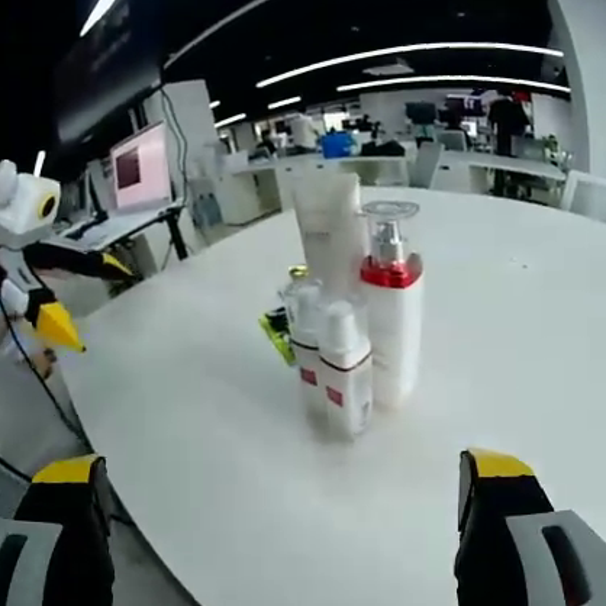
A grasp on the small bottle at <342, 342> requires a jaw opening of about 3 centimeters.
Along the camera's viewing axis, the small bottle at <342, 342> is 18 centimeters out.
